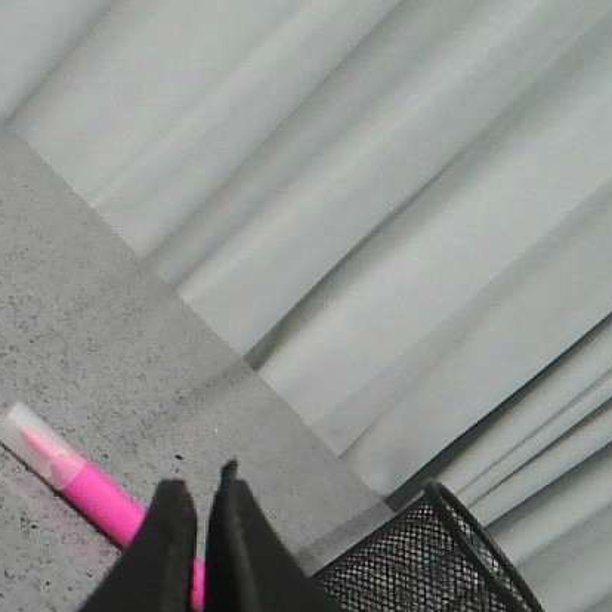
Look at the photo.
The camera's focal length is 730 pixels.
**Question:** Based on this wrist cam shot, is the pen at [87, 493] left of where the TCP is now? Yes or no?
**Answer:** yes

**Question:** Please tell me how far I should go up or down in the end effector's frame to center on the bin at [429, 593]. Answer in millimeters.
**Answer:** down by 163

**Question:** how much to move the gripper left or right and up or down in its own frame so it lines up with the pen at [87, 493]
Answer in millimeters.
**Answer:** left by 43, down by 85

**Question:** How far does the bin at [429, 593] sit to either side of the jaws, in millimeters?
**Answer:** right by 106

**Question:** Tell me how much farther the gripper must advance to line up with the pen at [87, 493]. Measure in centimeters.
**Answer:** 14.1

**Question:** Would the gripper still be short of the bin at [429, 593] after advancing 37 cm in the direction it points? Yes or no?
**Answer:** no

